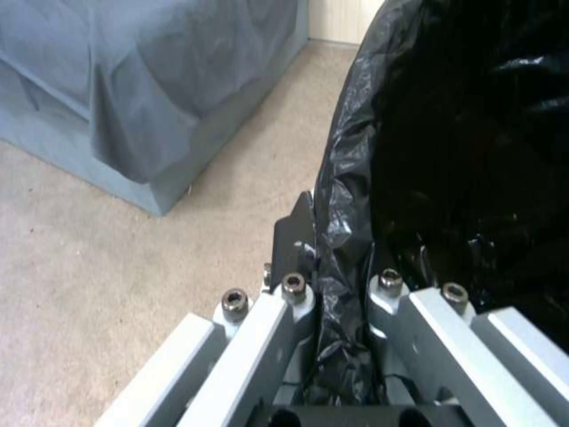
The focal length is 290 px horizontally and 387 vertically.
What distance is the surface at (111,366) from the camera at (m)? Round it.
0.46
Let me know the depth of the surface at (202,23). Use m. Round it.
0.55
How far apart, point to point, are the surface at (27,351) and the surface at (202,23) (m)? Round it.
0.53
